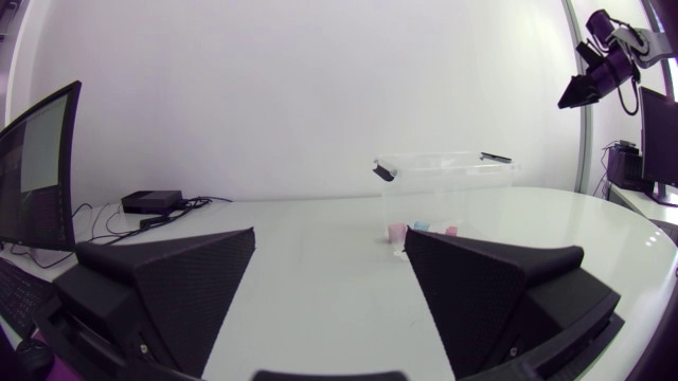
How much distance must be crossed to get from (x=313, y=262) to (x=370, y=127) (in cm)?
49.8

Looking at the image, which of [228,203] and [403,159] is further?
[228,203]

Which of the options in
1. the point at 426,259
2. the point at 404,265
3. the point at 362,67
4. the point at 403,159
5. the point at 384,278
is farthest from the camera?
the point at 362,67

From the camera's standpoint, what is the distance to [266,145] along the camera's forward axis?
30.55 inches

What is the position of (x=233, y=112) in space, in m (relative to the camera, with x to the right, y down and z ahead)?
(-0.322, -0.202, 0.749)

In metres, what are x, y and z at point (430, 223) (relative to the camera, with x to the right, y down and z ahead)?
(0.182, 0.092, 0.397)

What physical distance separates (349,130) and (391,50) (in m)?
0.318

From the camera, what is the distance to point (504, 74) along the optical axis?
2.418 feet

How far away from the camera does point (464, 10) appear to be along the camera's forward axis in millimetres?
680

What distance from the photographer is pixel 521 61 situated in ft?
2.373

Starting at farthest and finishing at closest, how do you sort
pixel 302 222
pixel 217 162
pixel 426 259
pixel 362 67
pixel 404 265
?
pixel 217 162 > pixel 362 67 > pixel 302 222 > pixel 404 265 > pixel 426 259

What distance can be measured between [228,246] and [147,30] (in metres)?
1.103

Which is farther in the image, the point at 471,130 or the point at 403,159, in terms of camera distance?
the point at 471,130

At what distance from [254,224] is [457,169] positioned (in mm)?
502

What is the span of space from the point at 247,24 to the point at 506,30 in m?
1.067

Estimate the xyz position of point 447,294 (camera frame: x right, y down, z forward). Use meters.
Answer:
(0.045, 0.046, 0.074)

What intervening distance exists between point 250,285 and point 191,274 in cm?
34.2

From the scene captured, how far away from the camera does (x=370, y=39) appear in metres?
0.711

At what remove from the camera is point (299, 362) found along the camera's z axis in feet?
0.679

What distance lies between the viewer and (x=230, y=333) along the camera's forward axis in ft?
0.796

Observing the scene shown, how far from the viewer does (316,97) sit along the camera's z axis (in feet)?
2.458

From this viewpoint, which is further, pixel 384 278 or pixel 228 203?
pixel 228 203

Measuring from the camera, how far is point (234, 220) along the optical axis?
2.079 feet
